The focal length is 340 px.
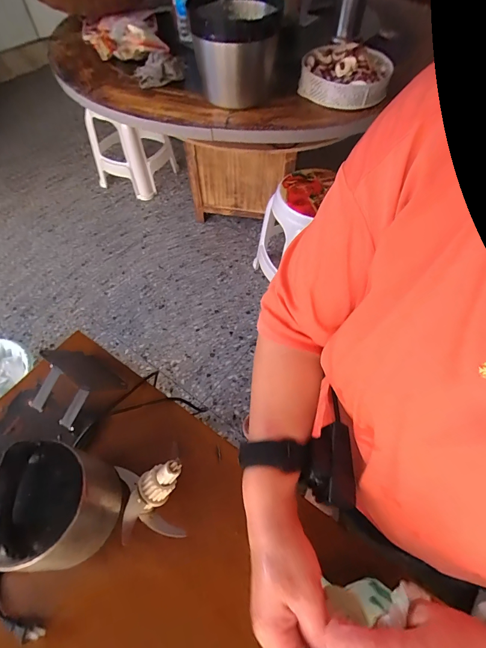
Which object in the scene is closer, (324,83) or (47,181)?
(324,83)

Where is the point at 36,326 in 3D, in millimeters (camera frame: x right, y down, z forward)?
(-888, 9, 1440)

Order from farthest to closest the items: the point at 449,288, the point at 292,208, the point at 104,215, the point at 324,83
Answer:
1. the point at 104,215
2. the point at 292,208
3. the point at 324,83
4. the point at 449,288

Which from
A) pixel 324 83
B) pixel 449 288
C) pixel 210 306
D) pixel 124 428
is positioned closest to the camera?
pixel 449 288

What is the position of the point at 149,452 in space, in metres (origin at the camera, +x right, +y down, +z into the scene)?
(-0.156, 0.215, 0.559)

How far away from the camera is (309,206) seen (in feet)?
3.720

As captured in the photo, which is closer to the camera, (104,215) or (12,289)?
(12,289)

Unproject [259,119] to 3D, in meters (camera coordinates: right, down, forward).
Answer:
(0.043, -0.533, 0.875)

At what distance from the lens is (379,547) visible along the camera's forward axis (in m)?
0.483

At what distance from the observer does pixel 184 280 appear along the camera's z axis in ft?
5.295

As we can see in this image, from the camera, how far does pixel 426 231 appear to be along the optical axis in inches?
7.65

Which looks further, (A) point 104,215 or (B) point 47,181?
(B) point 47,181

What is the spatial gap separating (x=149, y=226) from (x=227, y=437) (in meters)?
1.226

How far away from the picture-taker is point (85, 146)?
7.721ft

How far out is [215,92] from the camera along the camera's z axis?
1.069m

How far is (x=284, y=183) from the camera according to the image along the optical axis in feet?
4.048

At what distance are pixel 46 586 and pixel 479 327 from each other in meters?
0.630

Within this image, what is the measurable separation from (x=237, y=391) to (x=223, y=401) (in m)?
0.065

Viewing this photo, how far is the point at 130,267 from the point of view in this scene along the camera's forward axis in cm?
166.4

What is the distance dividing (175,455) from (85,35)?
1372 mm

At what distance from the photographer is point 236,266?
165.5 cm

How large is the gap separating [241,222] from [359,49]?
101.4 centimetres

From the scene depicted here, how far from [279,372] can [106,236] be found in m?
1.726
